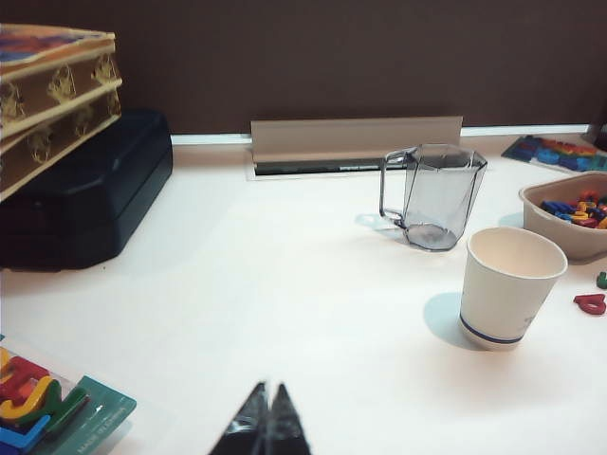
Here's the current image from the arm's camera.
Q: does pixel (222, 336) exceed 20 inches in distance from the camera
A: no
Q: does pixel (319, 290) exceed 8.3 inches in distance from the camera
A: yes
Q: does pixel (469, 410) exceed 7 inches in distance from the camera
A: yes
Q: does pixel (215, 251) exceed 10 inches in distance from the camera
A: yes
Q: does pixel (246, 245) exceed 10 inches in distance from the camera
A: yes
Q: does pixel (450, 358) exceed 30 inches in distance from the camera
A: no
